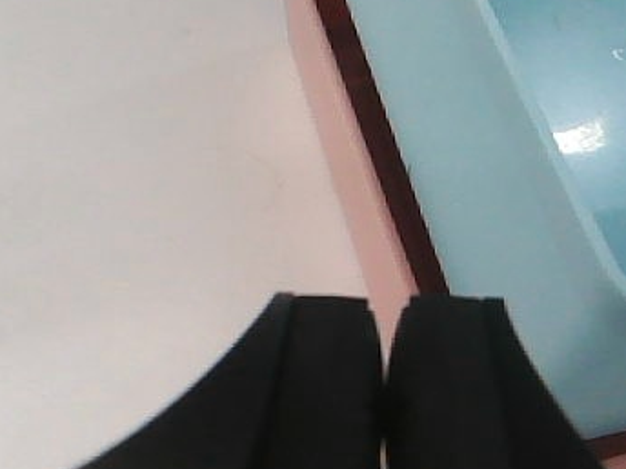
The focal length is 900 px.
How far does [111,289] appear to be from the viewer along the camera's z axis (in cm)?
40.5

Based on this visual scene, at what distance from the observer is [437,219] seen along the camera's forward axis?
0.268m

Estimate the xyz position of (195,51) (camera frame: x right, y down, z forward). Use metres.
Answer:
(-0.063, -0.098, 0.480)

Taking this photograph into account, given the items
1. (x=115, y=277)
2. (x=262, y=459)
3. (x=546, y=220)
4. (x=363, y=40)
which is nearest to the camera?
(x=262, y=459)

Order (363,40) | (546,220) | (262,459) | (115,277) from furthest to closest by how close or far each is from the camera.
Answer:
1. (115,277)
2. (363,40)
3. (546,220)
4. (262,459)

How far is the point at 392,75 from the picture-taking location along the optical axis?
0.940ft

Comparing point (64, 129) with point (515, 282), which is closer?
point (515, 282)

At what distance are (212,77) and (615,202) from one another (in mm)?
230

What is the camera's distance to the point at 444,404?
0.089m

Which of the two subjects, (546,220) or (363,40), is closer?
(546,220)

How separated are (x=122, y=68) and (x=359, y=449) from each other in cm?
41.8

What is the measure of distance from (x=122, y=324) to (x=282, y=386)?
1.034ft

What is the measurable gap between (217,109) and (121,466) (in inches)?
15.47

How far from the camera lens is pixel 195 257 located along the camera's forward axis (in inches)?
16.30

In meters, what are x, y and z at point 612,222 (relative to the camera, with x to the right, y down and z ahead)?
(0.109, -0.004, 0.323)

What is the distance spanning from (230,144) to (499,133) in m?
0.246

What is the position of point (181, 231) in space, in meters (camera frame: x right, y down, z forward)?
(-0.060, -0.002, 0.421)

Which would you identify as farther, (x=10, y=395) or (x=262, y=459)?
(x=10, y=395)

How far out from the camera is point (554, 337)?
0.674 feet

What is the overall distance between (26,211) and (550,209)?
295 mm

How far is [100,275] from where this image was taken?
409 millimetres

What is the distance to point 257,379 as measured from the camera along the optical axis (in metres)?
0.091

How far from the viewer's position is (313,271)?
40.2 cm
